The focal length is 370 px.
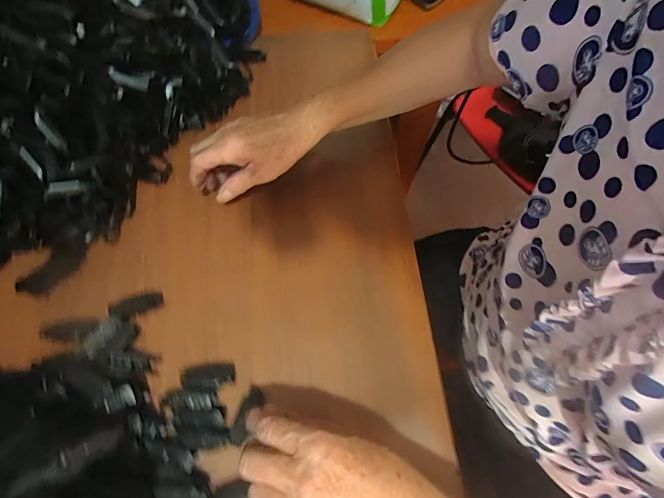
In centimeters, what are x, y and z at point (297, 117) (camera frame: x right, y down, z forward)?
(-3.4, -12.9, 36.4)

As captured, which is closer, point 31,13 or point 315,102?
point 315,102

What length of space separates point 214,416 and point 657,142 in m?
0.38

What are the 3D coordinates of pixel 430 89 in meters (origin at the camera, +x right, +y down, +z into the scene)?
(0.106, -0.172, 0.401)

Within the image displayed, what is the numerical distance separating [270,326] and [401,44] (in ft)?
1.05

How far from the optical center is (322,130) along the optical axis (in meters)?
0.38

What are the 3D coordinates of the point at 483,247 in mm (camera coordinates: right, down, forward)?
(206, -2, 503)

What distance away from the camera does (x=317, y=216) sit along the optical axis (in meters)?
0.43

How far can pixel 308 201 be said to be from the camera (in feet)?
1.42

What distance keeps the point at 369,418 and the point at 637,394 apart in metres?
0.21

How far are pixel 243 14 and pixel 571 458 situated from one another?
660 millimetres

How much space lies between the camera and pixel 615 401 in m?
0.26

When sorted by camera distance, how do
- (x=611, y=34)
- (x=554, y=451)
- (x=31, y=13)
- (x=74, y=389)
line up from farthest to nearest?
(x=31, y=13) → (x=554, y=451) → (x=74, y=389) → (x=611, y=34)

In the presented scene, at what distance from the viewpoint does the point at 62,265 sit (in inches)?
15.51

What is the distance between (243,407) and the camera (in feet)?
1.14

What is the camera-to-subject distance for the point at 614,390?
0.26m

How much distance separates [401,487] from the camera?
25.1 centimetres

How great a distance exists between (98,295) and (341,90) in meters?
0.33

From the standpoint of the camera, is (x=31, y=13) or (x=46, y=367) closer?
(x=46, y=367)

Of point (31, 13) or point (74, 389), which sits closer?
point (74, 389)

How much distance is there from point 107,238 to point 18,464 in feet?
0.72

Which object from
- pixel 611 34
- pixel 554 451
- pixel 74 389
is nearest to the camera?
pixel 611 34

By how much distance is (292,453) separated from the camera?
0.26 m
